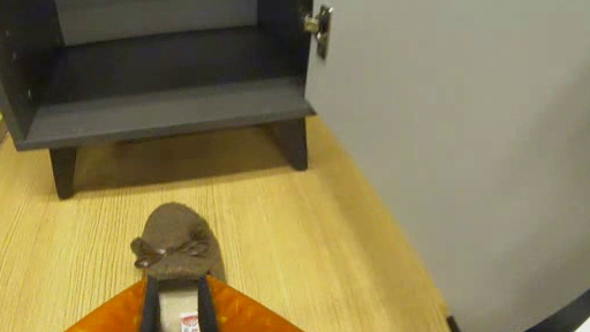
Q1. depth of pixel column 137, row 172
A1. Around 46.9 centimetres.

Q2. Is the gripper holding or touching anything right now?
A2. A brown slipper or shoe with a bow

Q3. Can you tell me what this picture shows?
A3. A gripper with orange sides is at a brown, bow-trimmed slipper or shoe on a light wood surface, in front of a dark grey cabinet with its door open.

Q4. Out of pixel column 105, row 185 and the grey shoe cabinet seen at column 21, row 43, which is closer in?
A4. The grey shoe cabinet seen at column 21, row 43.

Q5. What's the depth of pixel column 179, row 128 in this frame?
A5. Around 37.9 centimetres.

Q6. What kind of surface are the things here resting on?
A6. A light wood-look surface

